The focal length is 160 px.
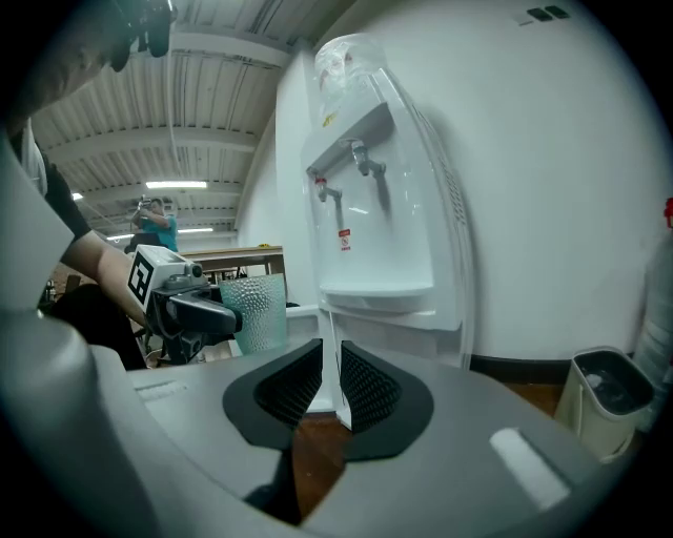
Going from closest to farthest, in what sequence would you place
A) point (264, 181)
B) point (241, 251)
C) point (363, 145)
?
point (363, 145)
point (241, 251)
point (264, 181)

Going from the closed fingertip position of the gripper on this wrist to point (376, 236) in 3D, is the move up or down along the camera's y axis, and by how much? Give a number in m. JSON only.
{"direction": "up", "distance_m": 0.101}

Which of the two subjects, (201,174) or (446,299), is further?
(201,174)

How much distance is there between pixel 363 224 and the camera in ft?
0.970

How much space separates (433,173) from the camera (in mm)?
162

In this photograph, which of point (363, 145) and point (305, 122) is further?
point (305, 122)

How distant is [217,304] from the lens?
0.145m

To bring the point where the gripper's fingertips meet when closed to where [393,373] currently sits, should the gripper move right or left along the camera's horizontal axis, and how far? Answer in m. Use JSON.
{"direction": "right", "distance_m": 0.035}

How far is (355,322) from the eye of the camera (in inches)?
14.93

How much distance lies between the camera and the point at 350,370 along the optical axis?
0.090 metres

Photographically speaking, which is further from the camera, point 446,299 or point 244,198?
point 244,198

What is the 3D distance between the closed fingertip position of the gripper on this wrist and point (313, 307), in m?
0.311

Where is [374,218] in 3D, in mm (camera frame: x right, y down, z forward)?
(72, -82, 273)

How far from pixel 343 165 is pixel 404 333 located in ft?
1.203

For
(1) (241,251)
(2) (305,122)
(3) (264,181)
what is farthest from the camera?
(3) (264,181)

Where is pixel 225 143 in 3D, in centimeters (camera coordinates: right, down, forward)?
(-178.2, -198.1, 192.3)

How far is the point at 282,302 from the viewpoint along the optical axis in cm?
17.6

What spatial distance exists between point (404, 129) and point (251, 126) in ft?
10.445

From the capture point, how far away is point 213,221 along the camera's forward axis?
14.840 ft

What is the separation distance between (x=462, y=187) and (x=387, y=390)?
26.00 inches

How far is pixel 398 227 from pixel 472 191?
457 mm

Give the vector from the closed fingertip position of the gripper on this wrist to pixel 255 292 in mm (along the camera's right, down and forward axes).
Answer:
(-75, -23, 47)

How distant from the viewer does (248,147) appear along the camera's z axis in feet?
7.164

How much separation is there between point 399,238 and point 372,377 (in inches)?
8.28

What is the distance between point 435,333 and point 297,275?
0.811 m

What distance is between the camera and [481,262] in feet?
1.386

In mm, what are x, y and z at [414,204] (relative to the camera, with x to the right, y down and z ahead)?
(116, -87, 208)
